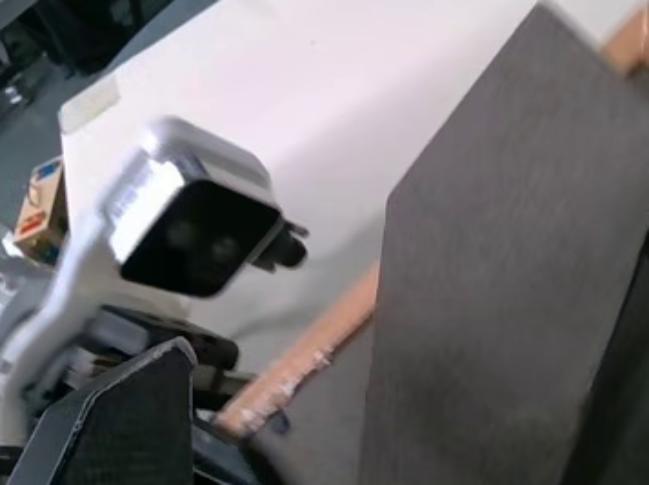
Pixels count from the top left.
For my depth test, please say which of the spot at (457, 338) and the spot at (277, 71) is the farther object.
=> the spot at (277, 71)
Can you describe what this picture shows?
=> A tilted, slightly blurry view shows a white device with a glossy black face in front of a white surface, with a large flat grey piece on the right and dark gripper parts at the bottom.
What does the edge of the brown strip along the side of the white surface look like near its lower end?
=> It looks rough and chipped, with whitish patches along it.
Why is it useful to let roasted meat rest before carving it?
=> Resting helps the meat hold on to its juices when it is cut.
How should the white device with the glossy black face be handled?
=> Gently, without touching its glossy face.
